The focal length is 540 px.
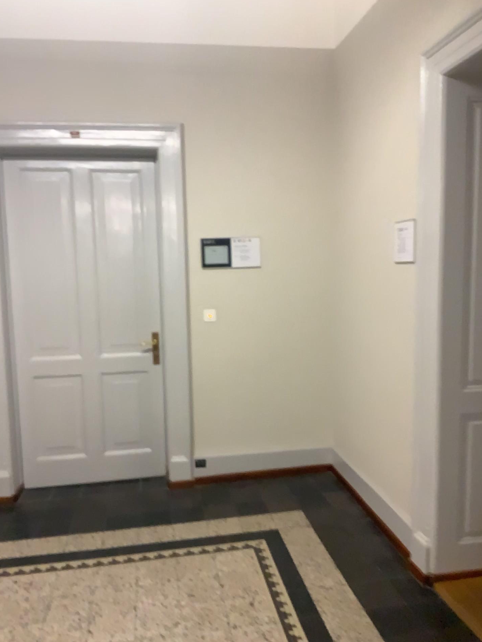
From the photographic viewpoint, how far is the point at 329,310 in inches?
155

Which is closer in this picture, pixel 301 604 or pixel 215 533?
pixel 301 604

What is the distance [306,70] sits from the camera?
12.3 feet

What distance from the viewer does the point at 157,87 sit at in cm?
360

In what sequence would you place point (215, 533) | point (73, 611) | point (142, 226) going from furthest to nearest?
point (142, 226)
point (215, 533)
point (73, 611)

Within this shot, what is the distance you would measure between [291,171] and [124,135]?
3.80 ft

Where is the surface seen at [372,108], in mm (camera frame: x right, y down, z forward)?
(778, -1259, 3200)

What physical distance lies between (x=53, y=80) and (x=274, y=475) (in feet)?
10.1

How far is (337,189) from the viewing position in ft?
12.6

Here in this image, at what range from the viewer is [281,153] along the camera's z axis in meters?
3.77

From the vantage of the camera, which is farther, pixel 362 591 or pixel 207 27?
pixel 207 27

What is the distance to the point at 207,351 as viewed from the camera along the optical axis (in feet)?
12.6

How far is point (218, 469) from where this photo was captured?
3878 millimetres

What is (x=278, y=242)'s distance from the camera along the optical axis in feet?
12.6

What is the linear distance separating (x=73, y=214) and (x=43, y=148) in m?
0.46

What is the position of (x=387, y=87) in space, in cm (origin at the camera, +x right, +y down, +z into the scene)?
(80, -127, 296)

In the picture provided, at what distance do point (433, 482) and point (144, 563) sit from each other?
59.7 inches

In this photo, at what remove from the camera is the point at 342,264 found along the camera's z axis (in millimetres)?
3783

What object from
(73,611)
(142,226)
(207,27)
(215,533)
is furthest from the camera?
(142,226)

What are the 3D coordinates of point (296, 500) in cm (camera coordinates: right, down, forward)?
(37, 118, 359)

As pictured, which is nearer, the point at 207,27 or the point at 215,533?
the point at 215,533

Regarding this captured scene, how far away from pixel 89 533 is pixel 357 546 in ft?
4.96

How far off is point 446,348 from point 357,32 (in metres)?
2.16
